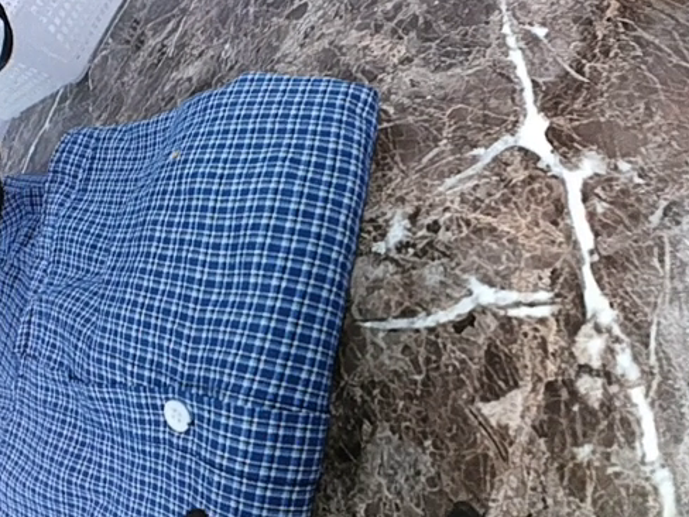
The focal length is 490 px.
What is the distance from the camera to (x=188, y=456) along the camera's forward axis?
16.3cm

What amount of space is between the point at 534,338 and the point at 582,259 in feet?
0.104

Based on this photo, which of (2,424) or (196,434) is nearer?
(196,434)

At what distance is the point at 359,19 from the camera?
24.7 centimetres

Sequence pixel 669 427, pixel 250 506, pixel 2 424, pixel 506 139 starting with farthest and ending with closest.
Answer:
1. pixel 2 424
2. pixel 506 139
3. pixel 250 506
4. pixel 669 427

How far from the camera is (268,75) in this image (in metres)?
0.205

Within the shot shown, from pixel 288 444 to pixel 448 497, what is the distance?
0.056m

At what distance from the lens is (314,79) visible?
0.651ft

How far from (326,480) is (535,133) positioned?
0.153 m

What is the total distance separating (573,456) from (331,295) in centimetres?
9.8

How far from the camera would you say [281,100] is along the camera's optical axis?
196mm

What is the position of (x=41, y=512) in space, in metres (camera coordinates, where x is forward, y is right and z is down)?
(0.196, -0.159, 0.134)

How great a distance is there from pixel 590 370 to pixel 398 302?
7.3 cm

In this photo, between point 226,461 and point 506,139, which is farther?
point 506,139

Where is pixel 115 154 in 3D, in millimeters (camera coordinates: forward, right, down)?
(262, -136, -63)

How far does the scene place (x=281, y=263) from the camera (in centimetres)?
16.8

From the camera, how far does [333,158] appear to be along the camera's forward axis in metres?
0.184

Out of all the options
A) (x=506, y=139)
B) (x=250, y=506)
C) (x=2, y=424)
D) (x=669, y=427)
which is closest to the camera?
(x=669, y=427)

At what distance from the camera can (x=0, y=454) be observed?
220mm

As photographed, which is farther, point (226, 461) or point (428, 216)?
point (428, 216)

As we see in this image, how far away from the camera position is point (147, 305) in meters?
0.186

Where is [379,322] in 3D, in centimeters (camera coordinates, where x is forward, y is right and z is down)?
(17.9, 1.3, 2.4)

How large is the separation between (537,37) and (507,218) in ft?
0.297
